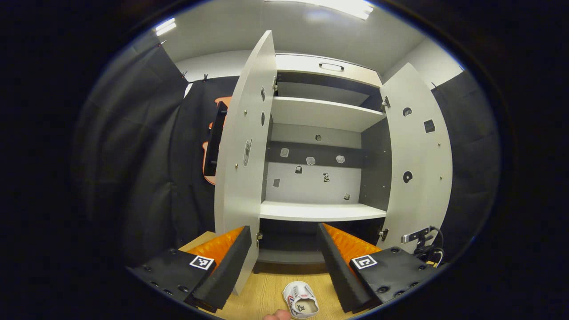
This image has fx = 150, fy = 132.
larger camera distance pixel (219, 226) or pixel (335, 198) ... pixel (335, 198)
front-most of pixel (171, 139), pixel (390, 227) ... pixel (390, 227)
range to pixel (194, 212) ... 31 in
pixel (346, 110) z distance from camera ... 19 in
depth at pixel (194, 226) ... 30 in
